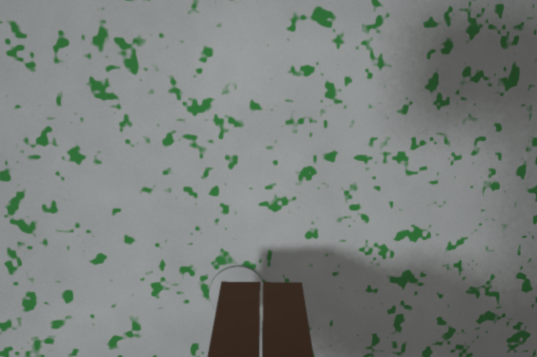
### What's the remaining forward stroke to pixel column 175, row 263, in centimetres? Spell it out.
Three centimetres.

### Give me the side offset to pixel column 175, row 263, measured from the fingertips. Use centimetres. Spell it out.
Four centimetres to the left.

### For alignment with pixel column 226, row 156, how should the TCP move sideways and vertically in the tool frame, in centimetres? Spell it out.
One centimetre to the left and four centimetres up.

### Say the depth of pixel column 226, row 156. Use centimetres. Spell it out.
Fifteen centimetres.

